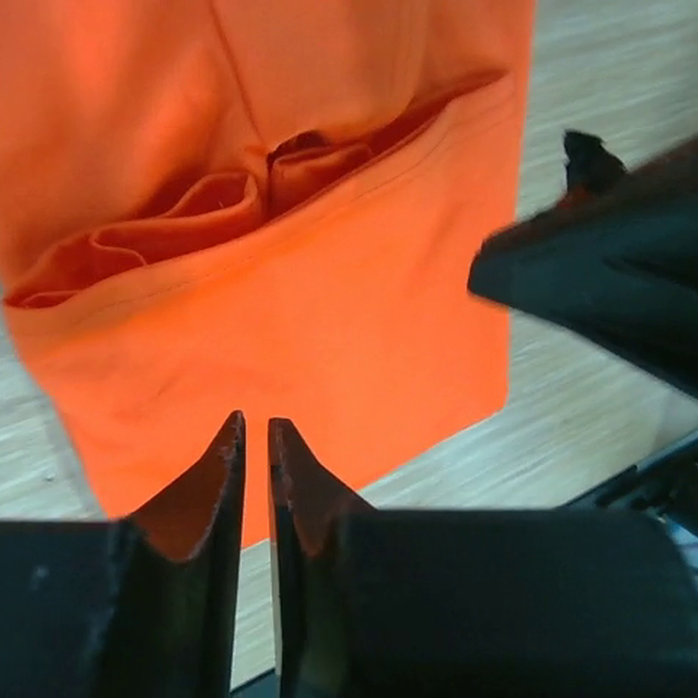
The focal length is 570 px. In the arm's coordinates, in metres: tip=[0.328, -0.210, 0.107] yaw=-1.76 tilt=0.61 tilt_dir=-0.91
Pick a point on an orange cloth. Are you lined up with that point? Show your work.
Orange cloth: pixel (236, 199)
Spot straight below the gripper: (185, 335)
Gap right in the picture ≈ 0.018 m
Gap up in the picture ≈ 0.046 m
Picture right, in the arm's axes = (cos(yaw), sin(yaw)) = (cos(-1.76), sin(-1.76)) = (-0.188, -0.982)
Picture up, in the arm's axes = (-sin(yaw), cos(yaw)) = (0.982, -0.188)
Move = gap right · picture right + gap up · picture up = 0.018 · (-0.188, -0.982) + 0.046 · (0.982, -0.188) = (0.042, -0.026) m
Target = tip + move = (0.328, -0.210) + (0.042, -0.026) = (0.370, -0.236) m
Length of the move = √(0.042² + (-0.026)²) = 0.049 m
Lined up (within 0.02 m)? 0.049 ≥ 0.02, so no
